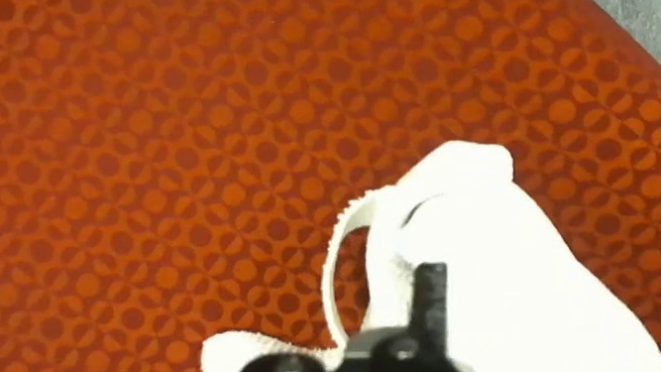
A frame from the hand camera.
<question>What's the camera depth reading for the spot at pixel [108, 256]? A rough figure will do.</question>
<answer>415 mm</answer>
<question>What is the depth separation between the spot at pixel [598, 121] and the spot at pixel [111, 105], the farther of the two? A rough figure will do.</question>
<answer>56 mm</answer>
<question>Estimate how far from the lens the spot at pixel [318, 103] is. A rough figure will do.</question>
<answer>394 mm</answer>
<question>What's the 3D distance the spot at pixel [410, 58] to the spot at pixel [318, 103]? A rough figure will do.</question>
<answer>55 mm</answer>
<question>Report the depth value at the spot at pixel [598, 190]. A rough figure will do.</question>
<answer>352 mm</answer>
<question>Please tell me the depth of the spot at pixel [464, 98] as seen from the camera. A rough figure will do.</question>
<answer>375 mm</answer>
<question>Find the distance between the spot at pixel [410, 58] and the camera. A rough figure will do.</question>
<answer>385 mm</answer>
